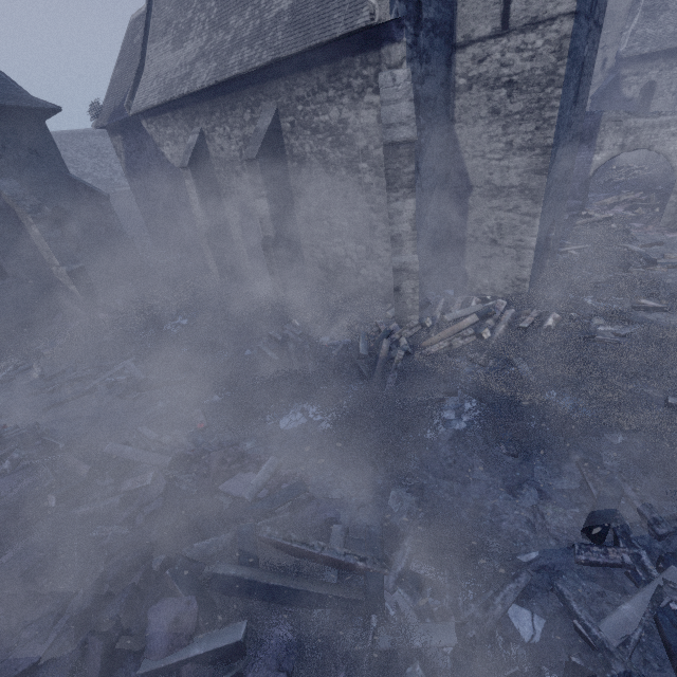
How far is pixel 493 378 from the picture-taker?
6.74 metres

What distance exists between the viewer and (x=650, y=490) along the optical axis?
16.2 ft

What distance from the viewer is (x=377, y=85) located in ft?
25.5

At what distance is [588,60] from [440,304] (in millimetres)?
7184

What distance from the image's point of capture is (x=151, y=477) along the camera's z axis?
18.4ft

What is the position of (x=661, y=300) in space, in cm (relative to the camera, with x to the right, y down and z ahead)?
(865, -101, 906)

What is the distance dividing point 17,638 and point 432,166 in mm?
11429

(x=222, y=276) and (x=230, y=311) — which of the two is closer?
(x=230, y=311)

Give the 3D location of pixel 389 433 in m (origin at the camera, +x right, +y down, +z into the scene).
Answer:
(0.93, 1.72, 6.14)

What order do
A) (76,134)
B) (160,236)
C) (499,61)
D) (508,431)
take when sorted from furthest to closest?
1. (76,134)
2. (160,236)
3. (499,61)
4. (508,431)

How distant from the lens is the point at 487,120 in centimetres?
874

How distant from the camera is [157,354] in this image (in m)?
9.80

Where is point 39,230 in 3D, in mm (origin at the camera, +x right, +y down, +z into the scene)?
(-10014, -3634, 11344)

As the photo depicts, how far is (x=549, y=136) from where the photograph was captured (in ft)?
26.6

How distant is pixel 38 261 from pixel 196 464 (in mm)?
11368

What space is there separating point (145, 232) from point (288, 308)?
24.5 metres

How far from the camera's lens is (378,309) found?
1024 centimetres

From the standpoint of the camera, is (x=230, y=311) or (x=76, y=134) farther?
(x=76, y=134)

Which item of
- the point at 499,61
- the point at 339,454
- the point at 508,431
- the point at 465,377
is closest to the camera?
the point at 508,431

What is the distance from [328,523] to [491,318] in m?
6.46

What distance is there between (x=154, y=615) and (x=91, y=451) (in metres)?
4.10

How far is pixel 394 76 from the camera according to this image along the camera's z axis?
7.17 metres

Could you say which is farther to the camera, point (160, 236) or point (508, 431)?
point (160, 236)
